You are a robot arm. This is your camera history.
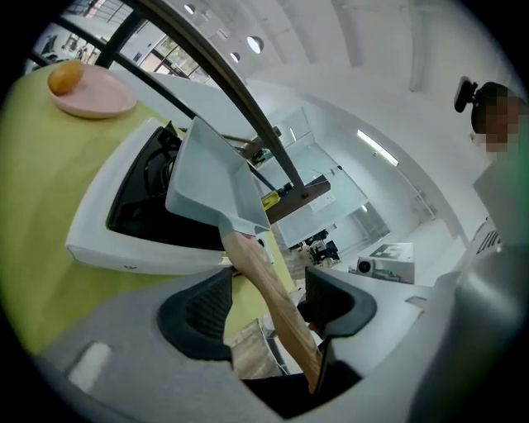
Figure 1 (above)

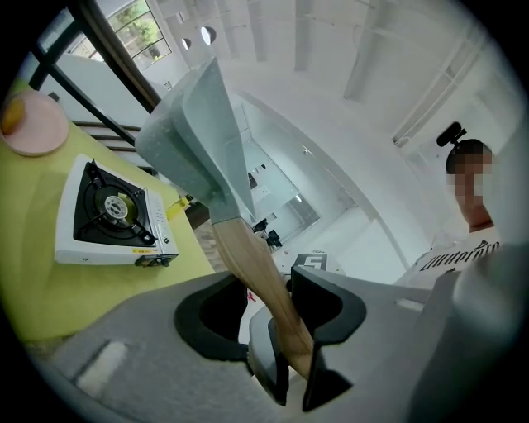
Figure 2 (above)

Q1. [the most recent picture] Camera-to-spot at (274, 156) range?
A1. Approx. 364 cm.

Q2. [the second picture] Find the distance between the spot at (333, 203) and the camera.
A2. Approx. 321 cm.

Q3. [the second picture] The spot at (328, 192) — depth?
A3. Approx. 328 cm.

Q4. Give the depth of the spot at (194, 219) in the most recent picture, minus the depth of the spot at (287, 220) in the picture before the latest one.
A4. -208 cm.

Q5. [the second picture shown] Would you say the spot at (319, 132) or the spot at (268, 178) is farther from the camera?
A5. The spot at (268, 178).

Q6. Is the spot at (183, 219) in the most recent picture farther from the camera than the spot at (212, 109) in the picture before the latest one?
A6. No.

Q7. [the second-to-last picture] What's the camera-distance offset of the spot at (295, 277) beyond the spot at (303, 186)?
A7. Approx. 164 cm.

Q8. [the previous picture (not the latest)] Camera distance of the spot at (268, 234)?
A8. Approx. 59 cm.

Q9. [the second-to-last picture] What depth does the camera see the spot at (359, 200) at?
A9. Approx. 268 cm.

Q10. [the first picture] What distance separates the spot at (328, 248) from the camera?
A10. Approx. 508 cm.

